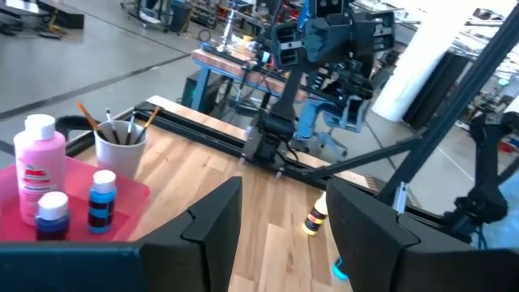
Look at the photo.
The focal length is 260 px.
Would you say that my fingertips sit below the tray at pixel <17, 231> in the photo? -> No.
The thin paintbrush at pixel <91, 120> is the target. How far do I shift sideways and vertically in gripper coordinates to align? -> 0.278 metres to the left and 0.044 metres down.
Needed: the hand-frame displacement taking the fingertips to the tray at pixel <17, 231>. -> 0.344 metres to the left, 0.173 metres down and 0.197 metres forward.
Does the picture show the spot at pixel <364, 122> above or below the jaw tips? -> Above.
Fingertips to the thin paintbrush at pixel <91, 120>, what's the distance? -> 0.413 metres.
